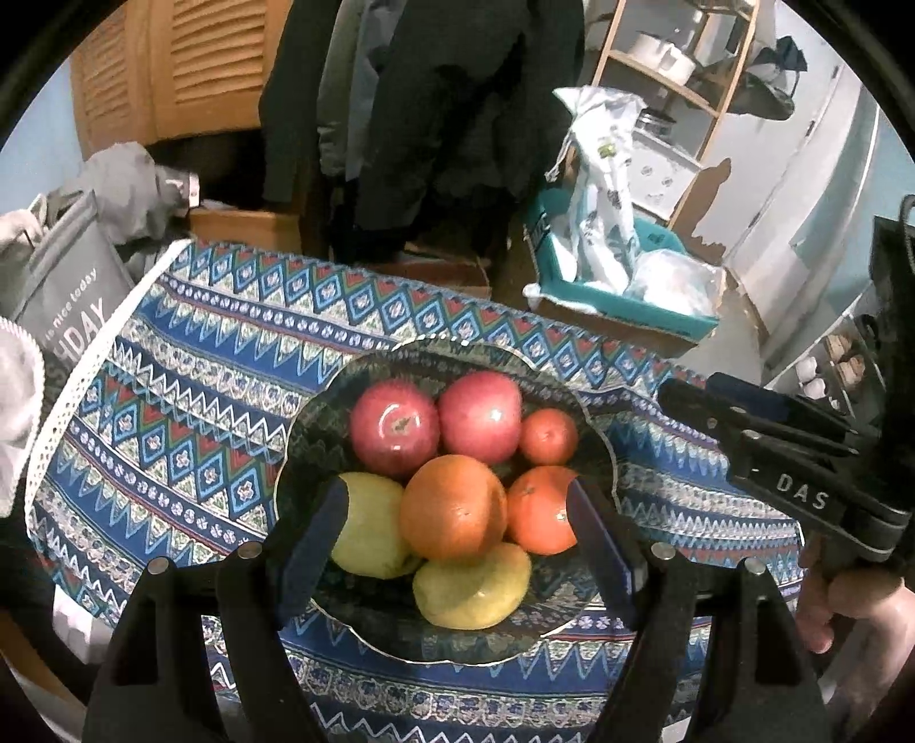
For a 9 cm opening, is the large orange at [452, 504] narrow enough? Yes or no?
Yes

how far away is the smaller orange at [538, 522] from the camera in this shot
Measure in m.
The range from the camera to the smaller orange at [538, 522] is 0.219 m.

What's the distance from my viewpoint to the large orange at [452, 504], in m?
The large orange at [452, 504] is at a depth of 0.172 m.

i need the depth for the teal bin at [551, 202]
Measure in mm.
The distance between the lens and the teal bin at [551, 202] is 555 mm.

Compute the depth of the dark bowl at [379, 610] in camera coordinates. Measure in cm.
Along the camera's viewing axis, the dark bowl at [379, 610] is 20.1 cm out.

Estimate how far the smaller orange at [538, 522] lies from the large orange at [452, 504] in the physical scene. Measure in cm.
Measured point to point, the large orange at [452, 504] and the smaller orange at [538, 522] are 8.1 cm apart.

